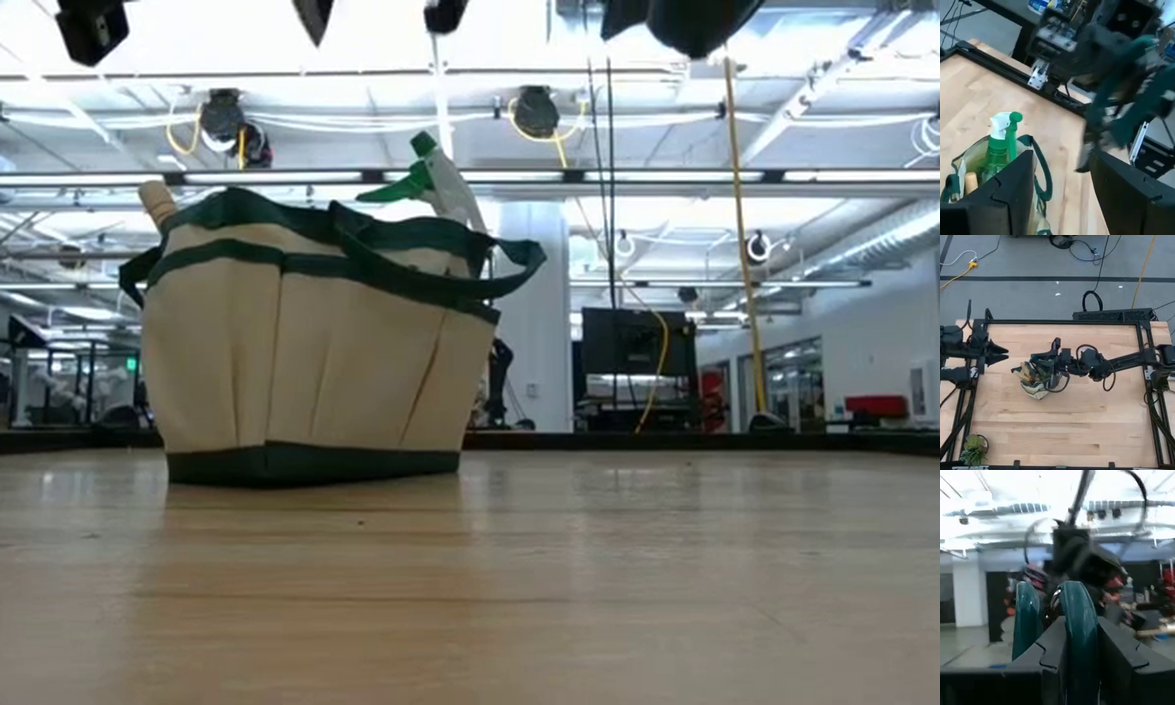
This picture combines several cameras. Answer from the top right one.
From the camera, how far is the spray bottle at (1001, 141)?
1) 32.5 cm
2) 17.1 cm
1
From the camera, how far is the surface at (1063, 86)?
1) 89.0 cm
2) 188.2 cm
1
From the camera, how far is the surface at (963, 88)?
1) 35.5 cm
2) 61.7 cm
2
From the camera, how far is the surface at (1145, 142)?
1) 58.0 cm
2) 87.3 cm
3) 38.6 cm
2
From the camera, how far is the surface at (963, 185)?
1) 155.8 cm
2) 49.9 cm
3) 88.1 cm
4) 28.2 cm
4
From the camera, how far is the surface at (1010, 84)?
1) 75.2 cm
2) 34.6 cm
1
